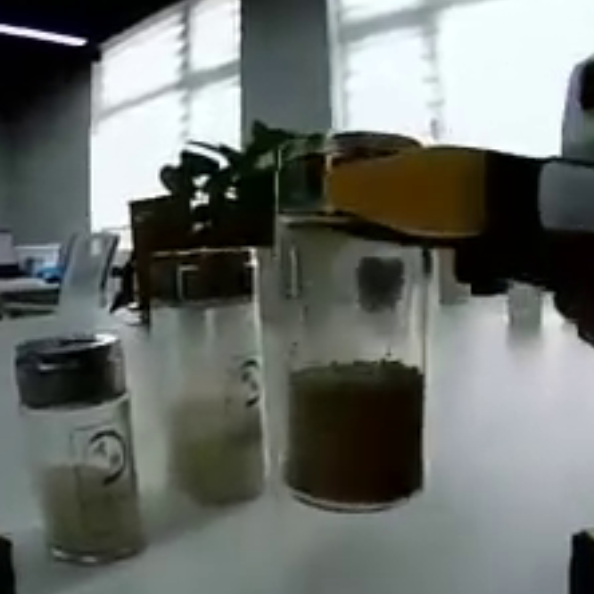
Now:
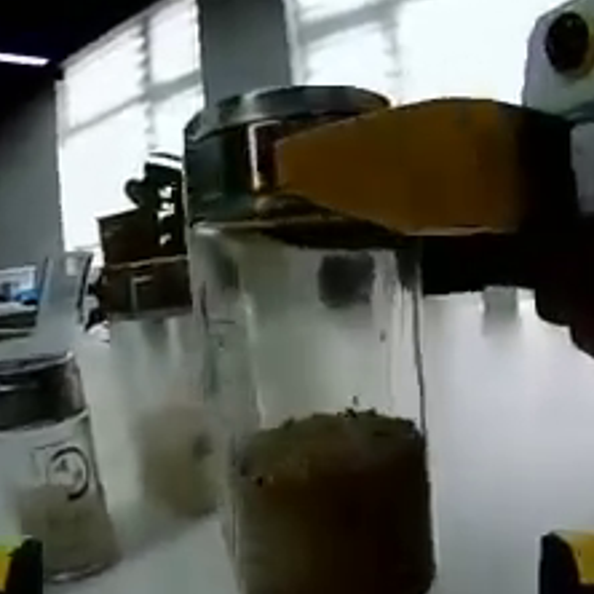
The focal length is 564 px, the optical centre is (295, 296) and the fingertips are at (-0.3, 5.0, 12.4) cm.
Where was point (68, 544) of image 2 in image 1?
[100, 528]
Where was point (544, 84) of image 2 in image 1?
[576, 113]
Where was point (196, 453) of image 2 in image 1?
[235, 442]
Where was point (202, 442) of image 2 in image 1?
[243, 431]
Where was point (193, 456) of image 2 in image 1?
[231, 445]
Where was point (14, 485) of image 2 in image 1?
[45, 465]
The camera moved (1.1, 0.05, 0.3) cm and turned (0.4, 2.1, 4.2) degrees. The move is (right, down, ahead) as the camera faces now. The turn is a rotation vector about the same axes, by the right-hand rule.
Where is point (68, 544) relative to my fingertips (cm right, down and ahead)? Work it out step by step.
In image 1: (100, 528)
Lens distortion: too large to triangulate
Estimated depth ~ 19.6 cm
Right of the camera ~ -9.0 cm
Down from the camera ~ 9.9 cm
Offset = (right, down, depth) - fingertips = (-9.0, 9.9, 19.6) - (-0.3, 5.0, 12.4) = (-8.7, 4.9, 7.2) cm
Is that point where the fingertips would close? no
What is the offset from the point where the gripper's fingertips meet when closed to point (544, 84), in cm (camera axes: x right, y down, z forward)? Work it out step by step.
In image 1: (576, 113)
Lens distortion: too large to triangulate
Estimated depth ~ 18.0 cm
Right of the camera ~ 9.1 cm
Down from the camera ~ -7.7 cm
Offset = (right, down, depth) - fingertips = (9.1, -7.7, 18.0) - (-0.3, 5.0, 12.4) = (9.4, -12.7, 5.6) cm
Is that point where the fingertips would close? no
